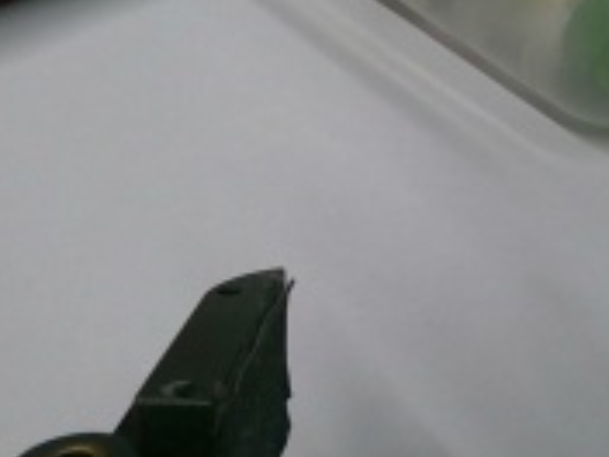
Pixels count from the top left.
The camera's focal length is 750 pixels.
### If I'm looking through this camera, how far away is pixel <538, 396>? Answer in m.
0.143 m

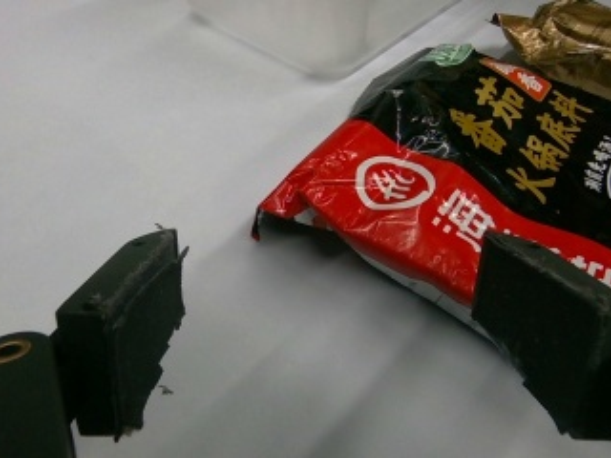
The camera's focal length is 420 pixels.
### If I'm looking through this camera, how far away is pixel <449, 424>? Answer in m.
0.124 m

